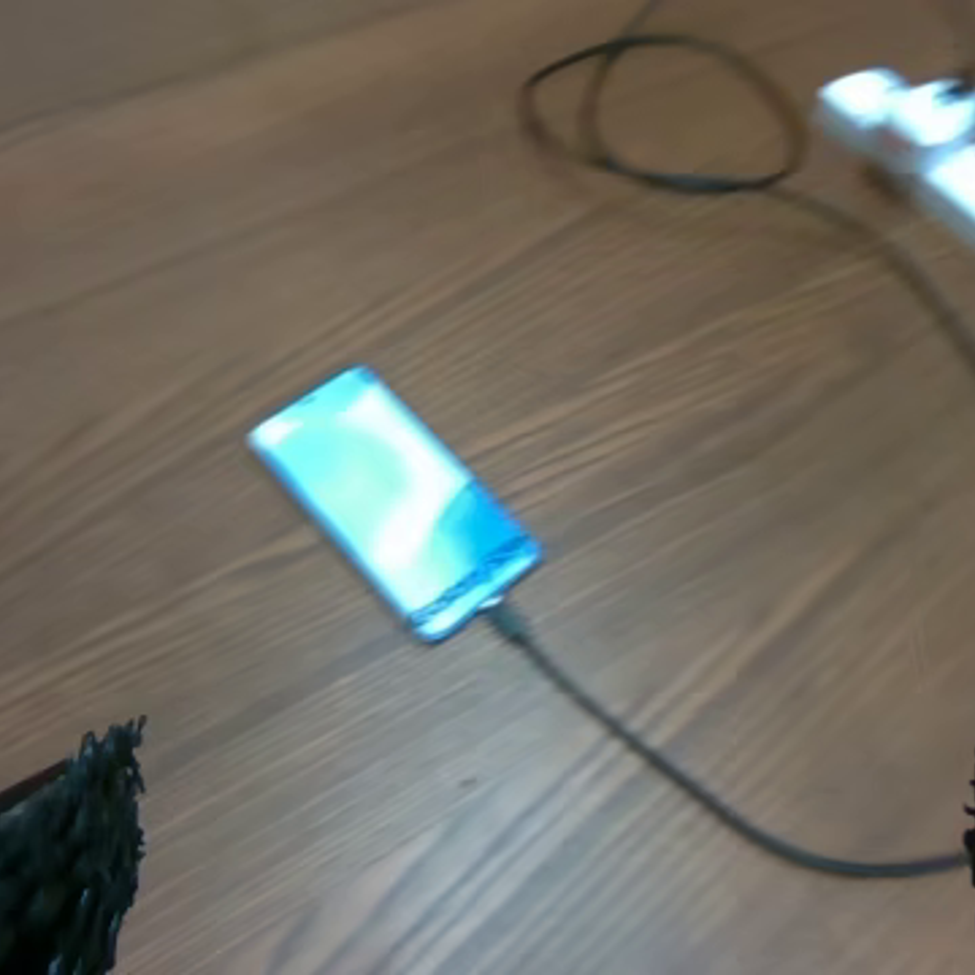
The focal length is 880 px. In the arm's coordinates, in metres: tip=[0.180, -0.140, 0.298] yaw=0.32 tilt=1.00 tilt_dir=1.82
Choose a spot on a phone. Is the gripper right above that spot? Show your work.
Phone: pixel (366, 469)
Where the gripper would land: (483, 960)
Error right in the image ≈ -0.073 m
Error up in the image ≈ 0.229 m
Image right, in the arm's axes = (cos(yaw), sin(yaw)) = (cos(0.32), sin(0.32)) = (0.949, 0.315)
Image up, in the arm's axes = (-sin(yaw), cos(yaw)) = (-0.315, 0.949)
Move = error right * image right + error up * image up = -0.073 * (0.949, 0.315) + 0.229 * (-0.315, 0.949) = (-0.141, 0.194) m
New position = tip + move = (0.180, -0.140) + (-0.141, 0.194) = (0.039, 0.054) m
Length of the move = sqrt((-0.141)^2 + 0.194^2) = 0.240 m
Lined up (within 0.02 m)? 0.240 >= 0.02, so no
